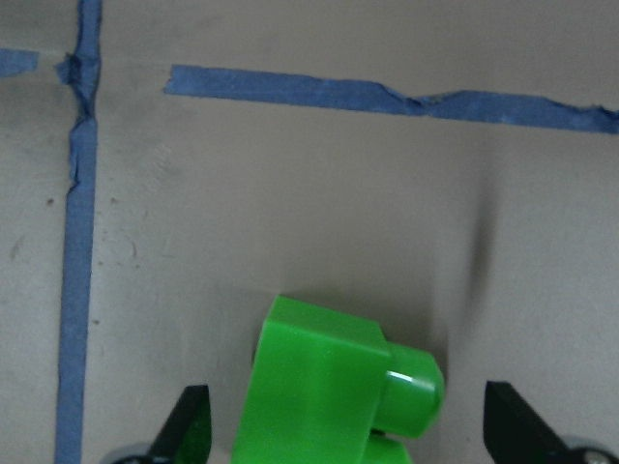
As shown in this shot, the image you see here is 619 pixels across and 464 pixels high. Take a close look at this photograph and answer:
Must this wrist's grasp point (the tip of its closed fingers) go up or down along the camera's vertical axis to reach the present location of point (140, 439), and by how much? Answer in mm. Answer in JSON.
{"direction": "down", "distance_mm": 19}

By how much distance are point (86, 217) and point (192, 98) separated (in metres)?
0.06

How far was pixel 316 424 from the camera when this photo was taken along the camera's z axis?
0.13 m

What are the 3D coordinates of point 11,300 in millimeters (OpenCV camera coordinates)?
(-109, 25, 163)

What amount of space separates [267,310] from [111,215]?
64mm

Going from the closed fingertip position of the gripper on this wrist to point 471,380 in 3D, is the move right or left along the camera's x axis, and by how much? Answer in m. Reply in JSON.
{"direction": "right", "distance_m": 0.045}

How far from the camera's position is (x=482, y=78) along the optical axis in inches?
5.89

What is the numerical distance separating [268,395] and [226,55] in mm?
110

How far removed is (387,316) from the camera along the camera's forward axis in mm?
158

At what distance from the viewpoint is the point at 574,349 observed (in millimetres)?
157

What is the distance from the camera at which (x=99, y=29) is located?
15.3 centimetres

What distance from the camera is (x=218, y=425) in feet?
0.54

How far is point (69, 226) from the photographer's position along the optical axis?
0.523ft

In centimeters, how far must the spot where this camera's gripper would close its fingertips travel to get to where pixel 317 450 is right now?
3.3

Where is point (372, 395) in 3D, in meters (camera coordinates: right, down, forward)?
(0.017, 0.047, 0.128)

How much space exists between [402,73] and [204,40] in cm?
6.8

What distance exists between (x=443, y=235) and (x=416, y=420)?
6.1 centimetres

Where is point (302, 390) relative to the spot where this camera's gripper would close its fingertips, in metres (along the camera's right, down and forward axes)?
(-0.014, -0.013, -0.032)

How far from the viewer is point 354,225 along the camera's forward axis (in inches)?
6.13

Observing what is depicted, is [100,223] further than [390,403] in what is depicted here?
Yes

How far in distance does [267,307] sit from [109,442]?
7.9 centimetres

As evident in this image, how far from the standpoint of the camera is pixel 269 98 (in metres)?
0.15

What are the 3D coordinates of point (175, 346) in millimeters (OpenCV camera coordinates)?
(-49, 41, 162)

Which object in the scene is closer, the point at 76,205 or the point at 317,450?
the point at 317,450
